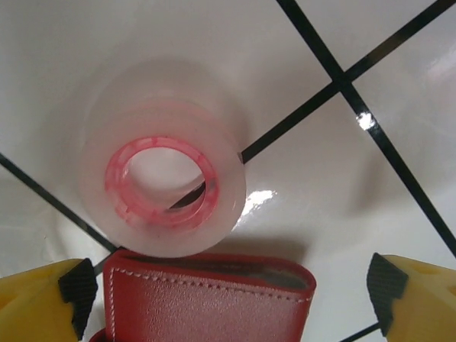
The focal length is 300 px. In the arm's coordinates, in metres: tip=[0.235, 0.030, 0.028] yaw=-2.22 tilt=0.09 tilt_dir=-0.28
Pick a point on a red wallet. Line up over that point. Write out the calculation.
Red wallet: pixel (194, 311)
Spot straight below the gripper: (232, 234)
Error right in the image ≈ -0.014 m
Error up in the image ≈ -0.023 m
Image right, in the arm's axes = (cos(yaw), sin(yaw)) = (cos(-2.22), sin(-2.22)) = (-0.605, -0.797)
Image up, in the arm's axes = (-sin(yaw), cos(yaw)) = (0.797, -0.605)
Move = error right × image right + error up × image up = -0.014 × (-0.605, -0.797) + (-0.023) × (0.797, -0.605) = (-0.010, 0.025) m
Goal = tip + move = (0.235, 0.030) + (-0.010, 0.025) = (0.225, 0.055) m
Length of the move = √((-0.010)² + 0.025²) = 0.027 m
Already lined up (within 0.02 m)? 0.027 ≥ 0.02, so no
